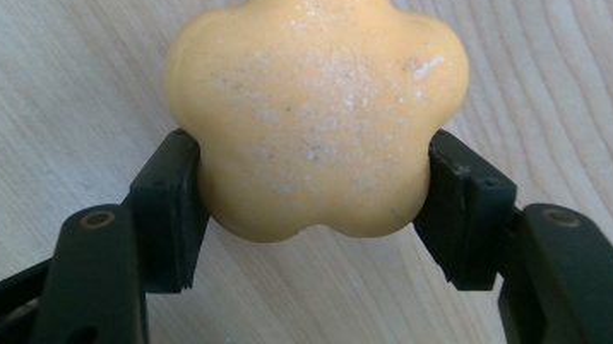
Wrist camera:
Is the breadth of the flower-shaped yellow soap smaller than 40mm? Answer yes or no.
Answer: No.
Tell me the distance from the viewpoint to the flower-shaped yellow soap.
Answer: 68mm.
